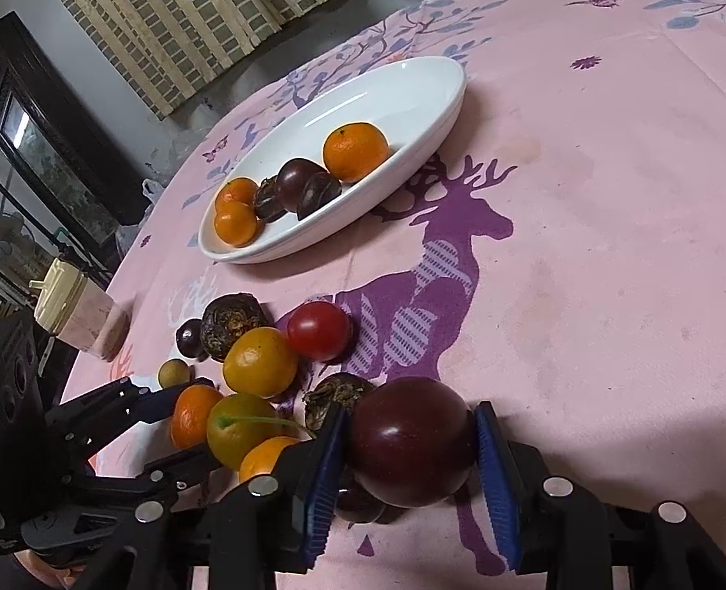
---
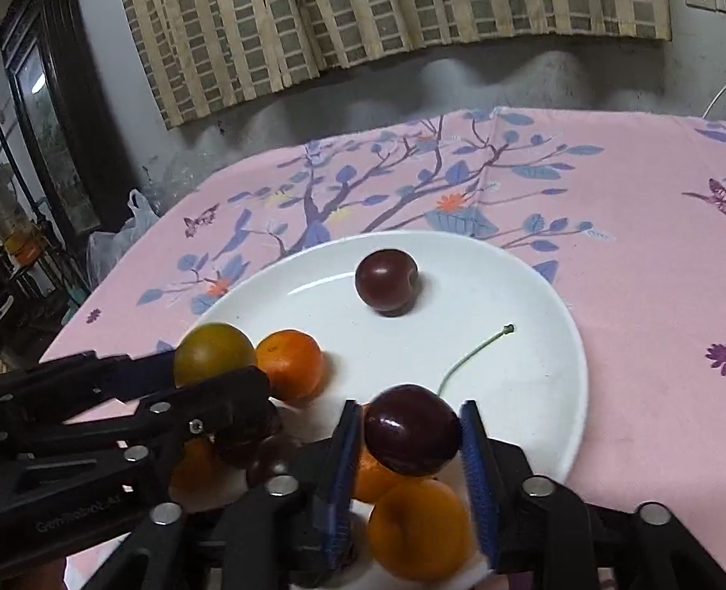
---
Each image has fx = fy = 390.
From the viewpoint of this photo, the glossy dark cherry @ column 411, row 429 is 10.1 cm away.
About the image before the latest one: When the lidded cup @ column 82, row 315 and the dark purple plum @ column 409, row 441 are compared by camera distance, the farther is the lidded cup.
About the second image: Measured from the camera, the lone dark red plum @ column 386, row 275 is 24.2 cm away.
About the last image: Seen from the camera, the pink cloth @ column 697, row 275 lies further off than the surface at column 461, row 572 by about 9.0 cm.
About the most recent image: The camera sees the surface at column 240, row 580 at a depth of 5.0 cm.
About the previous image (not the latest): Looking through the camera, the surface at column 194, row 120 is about 130.6 cm away.
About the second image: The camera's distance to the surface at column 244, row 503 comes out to 7.1 cm.
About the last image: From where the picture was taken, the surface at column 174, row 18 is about 82.3 cm away.
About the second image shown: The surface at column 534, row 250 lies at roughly 26.4 cm from the camera.
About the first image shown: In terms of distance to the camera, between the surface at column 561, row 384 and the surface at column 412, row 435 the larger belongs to the surface at column 561, row 384.
